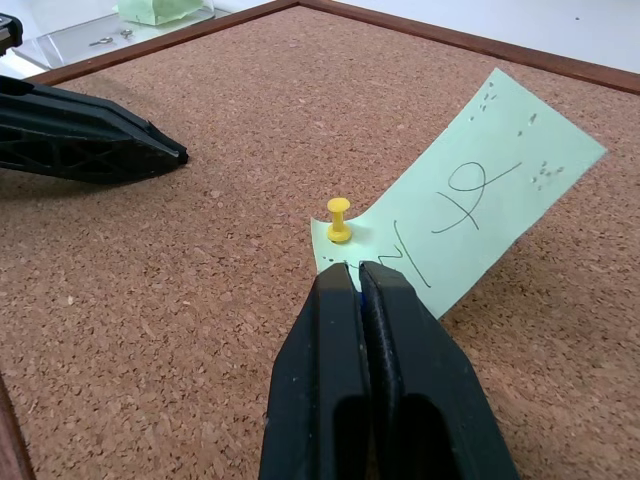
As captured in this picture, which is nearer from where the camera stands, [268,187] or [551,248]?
[551,248]

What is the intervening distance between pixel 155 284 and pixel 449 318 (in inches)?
3.30

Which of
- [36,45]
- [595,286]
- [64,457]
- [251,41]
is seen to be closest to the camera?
[64,457]

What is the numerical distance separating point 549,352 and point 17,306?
145 millimetres

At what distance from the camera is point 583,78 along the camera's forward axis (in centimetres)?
19.2

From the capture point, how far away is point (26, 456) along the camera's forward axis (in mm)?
85

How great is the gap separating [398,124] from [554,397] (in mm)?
123

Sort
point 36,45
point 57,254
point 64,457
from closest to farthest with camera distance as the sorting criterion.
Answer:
point 64,457 → point 57,254 → point 36,45

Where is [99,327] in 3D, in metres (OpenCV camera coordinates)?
(-0.059, 0.024, 0.107)

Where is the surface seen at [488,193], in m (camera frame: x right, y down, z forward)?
(0.041, -0.011, 0.092)

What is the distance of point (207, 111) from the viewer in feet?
0.629

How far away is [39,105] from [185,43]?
0.155 m

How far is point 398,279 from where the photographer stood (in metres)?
0.089

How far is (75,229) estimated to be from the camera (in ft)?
0.448

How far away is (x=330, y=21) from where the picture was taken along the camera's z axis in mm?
278

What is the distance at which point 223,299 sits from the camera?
11.1cm

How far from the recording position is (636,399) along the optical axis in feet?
0.280

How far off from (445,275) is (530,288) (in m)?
0.030

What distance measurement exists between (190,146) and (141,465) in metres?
0.126

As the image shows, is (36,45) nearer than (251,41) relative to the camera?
No

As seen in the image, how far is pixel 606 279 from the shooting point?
0.108m

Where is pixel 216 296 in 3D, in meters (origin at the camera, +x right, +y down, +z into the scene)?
(-0.028, 0.016, 0.112)

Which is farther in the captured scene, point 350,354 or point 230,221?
point 230,221
